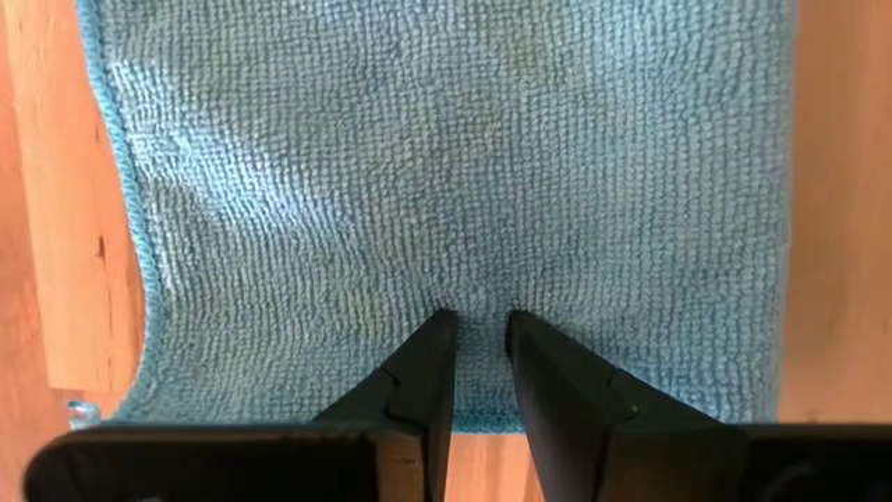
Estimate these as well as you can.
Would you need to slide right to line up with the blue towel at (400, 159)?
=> No.
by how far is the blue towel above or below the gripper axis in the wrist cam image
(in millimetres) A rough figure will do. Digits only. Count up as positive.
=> 41
